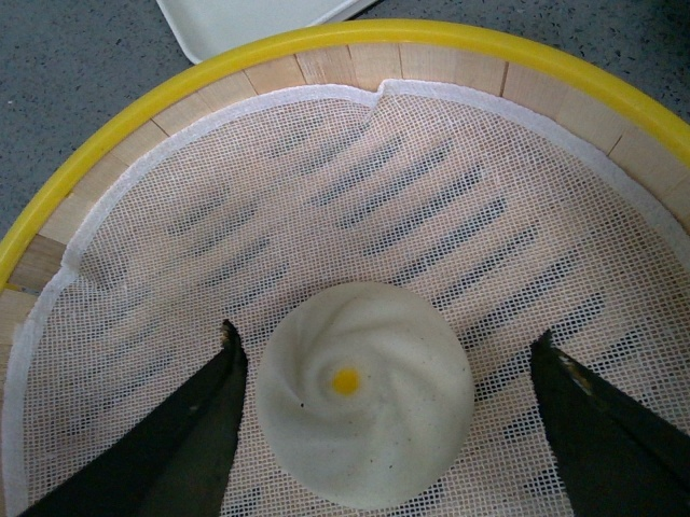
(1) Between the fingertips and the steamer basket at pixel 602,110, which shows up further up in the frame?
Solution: In the frame, the steamer basket at pixel 602,110 appears further up.
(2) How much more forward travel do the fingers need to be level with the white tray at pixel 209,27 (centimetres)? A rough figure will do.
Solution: Roughly 18 centimetres ahead of the tips.
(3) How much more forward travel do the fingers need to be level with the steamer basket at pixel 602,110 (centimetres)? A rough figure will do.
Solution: Roughly 3 centimetres ahead of the tips.
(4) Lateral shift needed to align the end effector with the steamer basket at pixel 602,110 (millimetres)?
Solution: Should be 56 millimetres to the right.
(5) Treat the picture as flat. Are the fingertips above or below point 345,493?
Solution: In the picture, the fingertips are above point 345,493.
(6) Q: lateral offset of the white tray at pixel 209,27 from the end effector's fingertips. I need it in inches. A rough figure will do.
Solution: It's 3 inches to the left.
